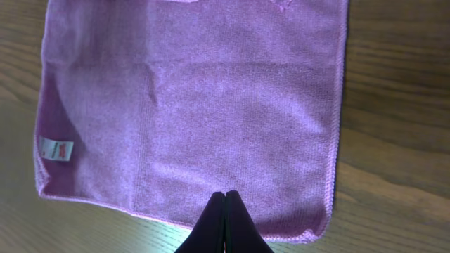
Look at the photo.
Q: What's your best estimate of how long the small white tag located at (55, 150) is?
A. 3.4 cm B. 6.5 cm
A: A
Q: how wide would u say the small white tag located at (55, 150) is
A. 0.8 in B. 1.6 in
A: A
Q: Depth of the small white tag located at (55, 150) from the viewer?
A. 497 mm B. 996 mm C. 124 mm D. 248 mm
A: D
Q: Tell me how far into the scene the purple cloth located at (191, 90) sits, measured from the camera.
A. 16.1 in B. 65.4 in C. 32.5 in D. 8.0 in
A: D
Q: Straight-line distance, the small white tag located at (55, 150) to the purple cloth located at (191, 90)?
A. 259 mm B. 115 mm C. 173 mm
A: C
